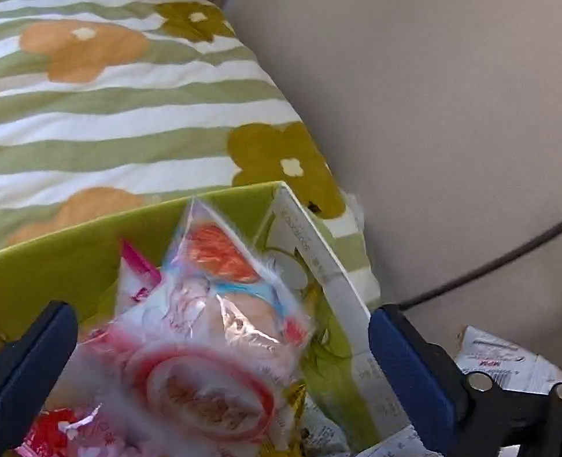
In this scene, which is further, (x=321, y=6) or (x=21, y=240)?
(x=321, y=6)

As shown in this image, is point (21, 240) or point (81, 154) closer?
point (21, 240)

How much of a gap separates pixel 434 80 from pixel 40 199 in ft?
2.756

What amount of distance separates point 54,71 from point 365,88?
76.5 cm

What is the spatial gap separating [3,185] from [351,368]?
1.867 ft

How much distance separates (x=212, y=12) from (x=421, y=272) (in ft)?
3.251

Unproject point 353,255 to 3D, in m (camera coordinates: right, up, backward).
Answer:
(0.137, -0.050, -0.660)

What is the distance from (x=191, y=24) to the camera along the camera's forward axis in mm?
893

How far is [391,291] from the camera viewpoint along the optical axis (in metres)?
0.956

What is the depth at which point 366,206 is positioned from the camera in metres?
0.977

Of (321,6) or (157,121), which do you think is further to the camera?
(321,6)

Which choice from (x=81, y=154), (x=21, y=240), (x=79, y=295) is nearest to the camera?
(x=79, y=295)

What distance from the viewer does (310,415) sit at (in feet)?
0.960

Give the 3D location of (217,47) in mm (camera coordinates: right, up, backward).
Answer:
(-159, 489, -869)

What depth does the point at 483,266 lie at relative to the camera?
2.377 feet

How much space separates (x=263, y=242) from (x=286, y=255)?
1.10 inches

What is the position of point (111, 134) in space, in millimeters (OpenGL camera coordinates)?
(-319, 180, -610)

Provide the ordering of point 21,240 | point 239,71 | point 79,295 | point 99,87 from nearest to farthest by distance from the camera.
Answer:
point 79,295
point 21,240
point 99,87
point 239,71

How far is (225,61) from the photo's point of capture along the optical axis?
2.764 feet

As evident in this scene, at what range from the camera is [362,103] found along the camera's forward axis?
904 mm

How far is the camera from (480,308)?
2.430 ft

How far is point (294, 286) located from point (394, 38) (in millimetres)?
749

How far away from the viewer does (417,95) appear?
2.518ft
